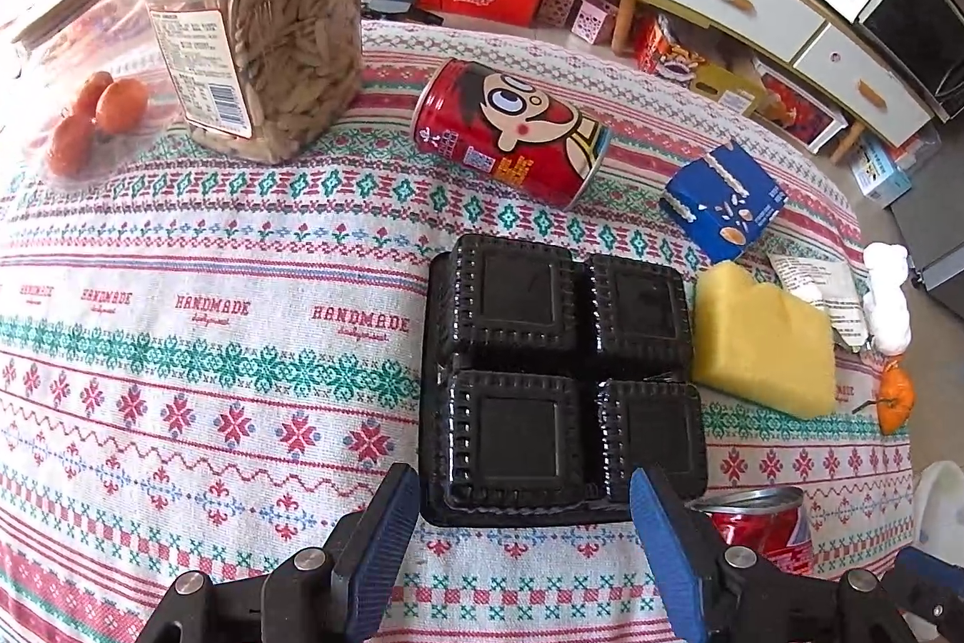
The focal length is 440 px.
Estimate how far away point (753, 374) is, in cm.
19.6
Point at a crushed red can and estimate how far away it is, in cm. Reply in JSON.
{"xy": [768, 521], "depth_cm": 15.5}
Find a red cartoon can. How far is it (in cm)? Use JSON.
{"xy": [490, 121], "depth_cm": 17.7}
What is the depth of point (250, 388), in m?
0.154
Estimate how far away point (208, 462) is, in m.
0.140
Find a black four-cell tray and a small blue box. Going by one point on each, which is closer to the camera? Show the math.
Black four-cell tray: at (554, 363), depth ≈ 16.9 cm
Small blue box: at (720, 198), depth ≈ 23.5 cm
Compare the depths: 16.9 < 23.5
Closer to the camera: black four-cell tray
